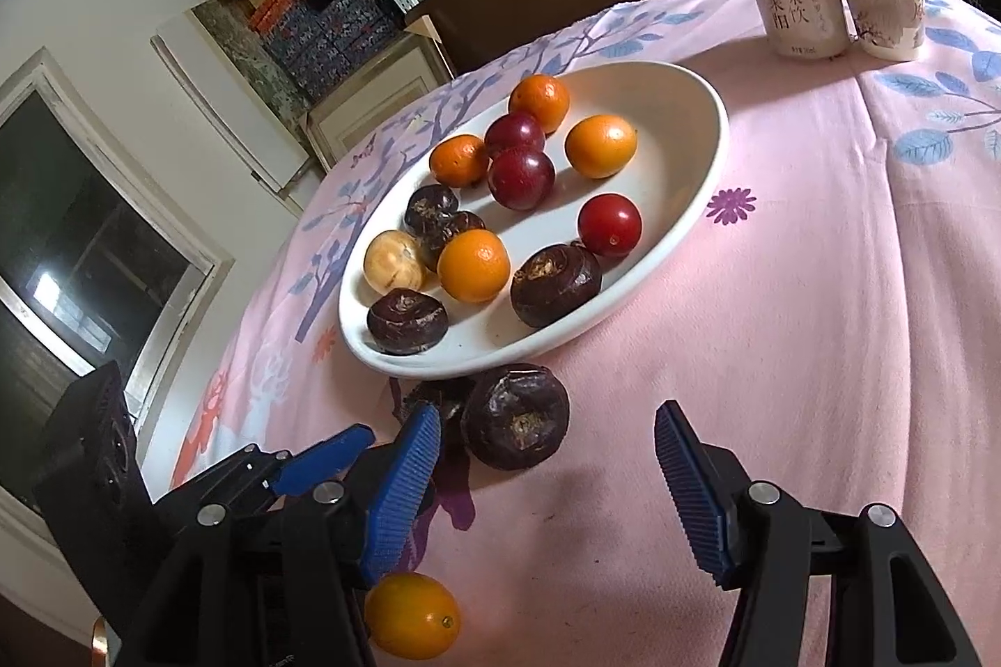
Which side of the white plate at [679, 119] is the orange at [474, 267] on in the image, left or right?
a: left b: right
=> a: left
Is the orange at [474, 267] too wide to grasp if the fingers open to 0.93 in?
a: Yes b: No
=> a: Yes
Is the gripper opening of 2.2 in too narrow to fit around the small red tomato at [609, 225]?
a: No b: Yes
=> a: No
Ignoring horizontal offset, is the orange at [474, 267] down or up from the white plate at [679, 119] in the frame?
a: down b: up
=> a: down
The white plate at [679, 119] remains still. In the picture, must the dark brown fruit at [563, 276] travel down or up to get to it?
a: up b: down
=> a: up
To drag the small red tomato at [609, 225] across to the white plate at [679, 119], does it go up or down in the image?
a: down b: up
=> b: up
